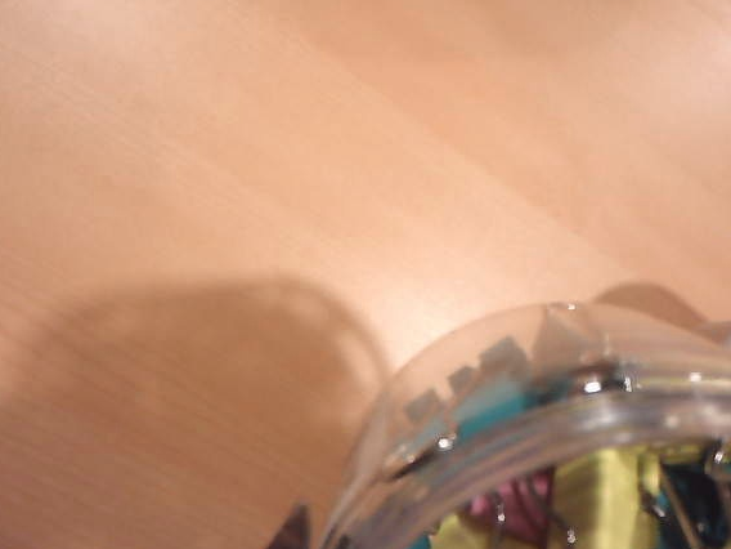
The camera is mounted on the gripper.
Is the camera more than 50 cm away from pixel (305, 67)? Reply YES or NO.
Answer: NO
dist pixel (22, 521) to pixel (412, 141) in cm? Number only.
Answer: 19.2
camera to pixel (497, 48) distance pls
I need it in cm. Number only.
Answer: 24.5
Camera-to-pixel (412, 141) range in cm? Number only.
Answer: 23.3
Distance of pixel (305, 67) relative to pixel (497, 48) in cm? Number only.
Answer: 8.2
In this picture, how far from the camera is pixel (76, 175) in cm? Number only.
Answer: 20.1
